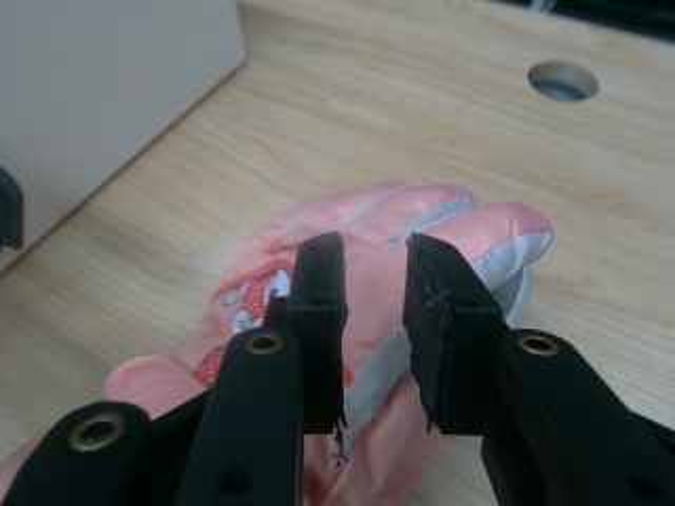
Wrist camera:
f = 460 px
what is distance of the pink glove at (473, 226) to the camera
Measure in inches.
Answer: Around 6 in.
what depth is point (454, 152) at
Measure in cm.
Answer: Around 30 cm.
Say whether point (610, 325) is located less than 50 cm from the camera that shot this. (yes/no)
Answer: Yes.
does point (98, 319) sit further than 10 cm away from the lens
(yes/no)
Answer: Yes.
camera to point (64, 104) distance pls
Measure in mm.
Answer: Around 240 mm.
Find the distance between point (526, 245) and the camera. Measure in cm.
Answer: Around 16 cm.
